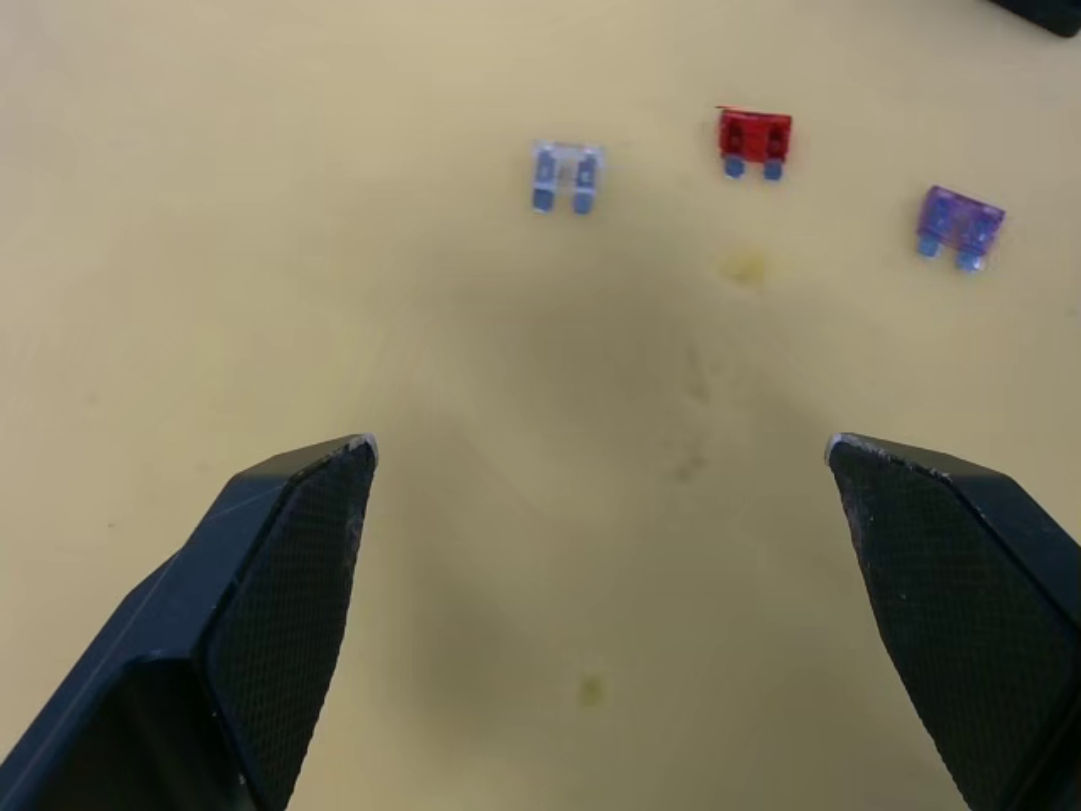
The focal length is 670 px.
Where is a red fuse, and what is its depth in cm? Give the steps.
Location: (755, 139)
Edge pixels: (718, 141), (790, 148)
Span in pixels = √((790 - 718)² + (148 - 141)²) = 72 px
Actual span ≈ 1.8 cm
Depth = focal length × actual span / span in pixels = 670 × 1.8 / 72 = 16.8 cm
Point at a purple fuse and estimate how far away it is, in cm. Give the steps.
Location: (961, 225)
Edge pixels: (919, 216), (992, 243)
Span in pixels = √((992 - 919)² + (243 - 216)²) = 78 px
Actual span ≈ 1.8 cm
Depth = focal length × actual span / span in pixels = 670 × 1.8 / 78 = 15.5 cm
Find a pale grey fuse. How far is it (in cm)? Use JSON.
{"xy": [566, 174], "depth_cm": 16.6}
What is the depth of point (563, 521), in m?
0.130
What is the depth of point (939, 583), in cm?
7.4
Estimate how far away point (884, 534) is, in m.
0.088
